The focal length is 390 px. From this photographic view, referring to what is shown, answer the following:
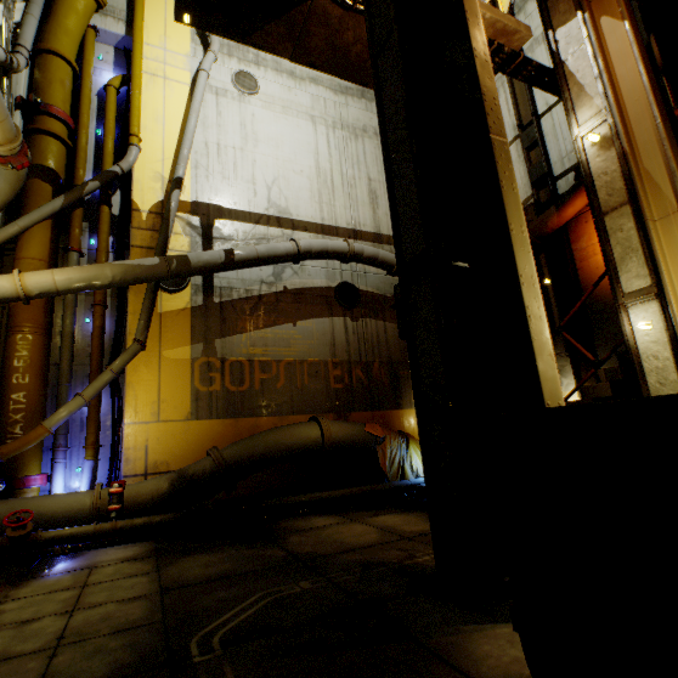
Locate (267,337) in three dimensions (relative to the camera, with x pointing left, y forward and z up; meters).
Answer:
(1.83, 9.73, 0.03)

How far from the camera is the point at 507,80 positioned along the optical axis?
1123 centimetres

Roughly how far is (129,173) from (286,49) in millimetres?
5093

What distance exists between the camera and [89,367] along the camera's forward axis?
8.18 m

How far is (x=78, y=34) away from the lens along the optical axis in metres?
9.38

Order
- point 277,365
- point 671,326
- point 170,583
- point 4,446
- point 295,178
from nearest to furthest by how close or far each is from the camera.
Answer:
1. point 170,583
2. point 671,326
3. point 4,446
4. point 277,365
5. point 295,178

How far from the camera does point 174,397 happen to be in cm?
838

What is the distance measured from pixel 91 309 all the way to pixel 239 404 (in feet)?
12.9

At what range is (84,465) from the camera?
291 inches

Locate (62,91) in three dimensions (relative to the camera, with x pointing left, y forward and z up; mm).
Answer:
(6434, 8837, 5712)

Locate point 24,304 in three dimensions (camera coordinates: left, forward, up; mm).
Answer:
(5708, 6785, 619)

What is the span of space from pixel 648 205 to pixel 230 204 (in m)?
8.68

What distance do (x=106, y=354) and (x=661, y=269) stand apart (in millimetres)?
10071

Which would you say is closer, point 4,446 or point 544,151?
point 4,446

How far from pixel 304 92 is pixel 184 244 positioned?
676 centimetres

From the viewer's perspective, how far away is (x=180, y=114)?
10238 millimetres

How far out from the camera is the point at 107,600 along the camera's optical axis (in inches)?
141

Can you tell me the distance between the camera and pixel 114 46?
34.0ft

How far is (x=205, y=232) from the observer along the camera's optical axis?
31.8 feet

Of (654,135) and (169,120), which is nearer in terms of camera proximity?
(654,135)

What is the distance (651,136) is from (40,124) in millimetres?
11475

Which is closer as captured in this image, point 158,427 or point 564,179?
point 158,427

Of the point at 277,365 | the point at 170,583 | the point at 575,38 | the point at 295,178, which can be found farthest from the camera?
the point at 295,178
